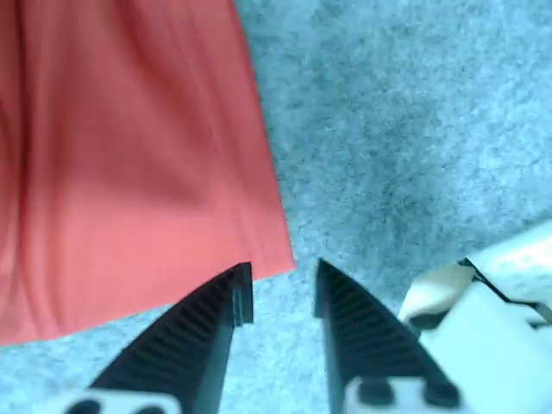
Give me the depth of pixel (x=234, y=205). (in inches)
About 5.8in.

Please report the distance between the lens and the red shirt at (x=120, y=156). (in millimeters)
The depth is 131mm.

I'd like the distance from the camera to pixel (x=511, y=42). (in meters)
I'd estimate 0.140m.

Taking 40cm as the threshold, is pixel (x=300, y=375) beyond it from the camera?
no

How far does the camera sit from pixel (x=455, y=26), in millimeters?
It's about 133mm away.

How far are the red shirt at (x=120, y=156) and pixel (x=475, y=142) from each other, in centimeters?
Estimated: 13.4cm.

